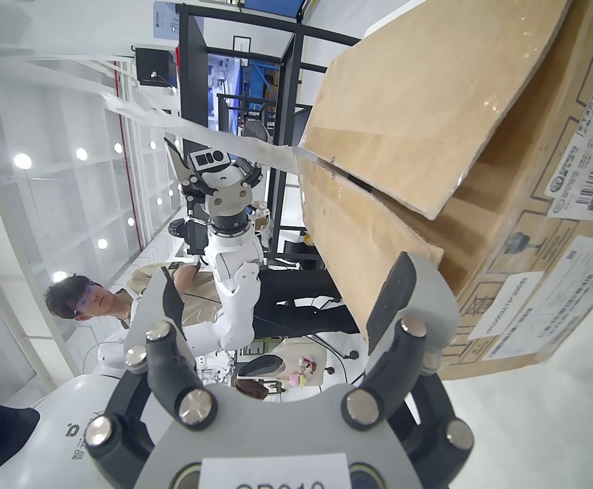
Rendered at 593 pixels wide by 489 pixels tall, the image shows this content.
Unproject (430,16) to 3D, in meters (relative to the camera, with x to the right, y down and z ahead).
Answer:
(0.083, -0.132, 0.116)

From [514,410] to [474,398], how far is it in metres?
0.047

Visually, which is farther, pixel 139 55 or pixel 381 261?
pixel 139 55

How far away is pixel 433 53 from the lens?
11.0cm

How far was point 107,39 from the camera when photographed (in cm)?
254.7

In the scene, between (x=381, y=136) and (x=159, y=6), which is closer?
(x=381, y=136)

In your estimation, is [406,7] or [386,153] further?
[406,7]

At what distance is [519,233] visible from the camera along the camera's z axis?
94 mm

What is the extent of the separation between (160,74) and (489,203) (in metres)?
4.005

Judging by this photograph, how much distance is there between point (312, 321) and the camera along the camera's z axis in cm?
108.1

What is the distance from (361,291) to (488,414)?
222mm

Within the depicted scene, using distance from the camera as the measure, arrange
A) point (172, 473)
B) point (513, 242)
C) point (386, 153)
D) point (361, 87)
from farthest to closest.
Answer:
1. point (361, 87)
2. point (386, 153)
3. point (513, 242)
4. point (172, 473)

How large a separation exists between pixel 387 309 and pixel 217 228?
312 millimetres

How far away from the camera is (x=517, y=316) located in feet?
0.420

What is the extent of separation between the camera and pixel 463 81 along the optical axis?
0.091 m

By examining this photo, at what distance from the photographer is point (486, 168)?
3.79 inches

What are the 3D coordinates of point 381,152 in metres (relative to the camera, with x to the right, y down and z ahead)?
(0.057, -0.055, 0.135)

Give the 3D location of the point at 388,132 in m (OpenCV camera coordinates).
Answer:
(0.061, -0.067, 0.131)

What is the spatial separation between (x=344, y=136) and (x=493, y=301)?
160mm

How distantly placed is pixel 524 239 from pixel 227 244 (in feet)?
1.135

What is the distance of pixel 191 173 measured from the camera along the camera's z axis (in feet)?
0.912

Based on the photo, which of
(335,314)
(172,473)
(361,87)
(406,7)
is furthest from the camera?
(335,314)

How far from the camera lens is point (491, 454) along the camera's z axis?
21.2cm
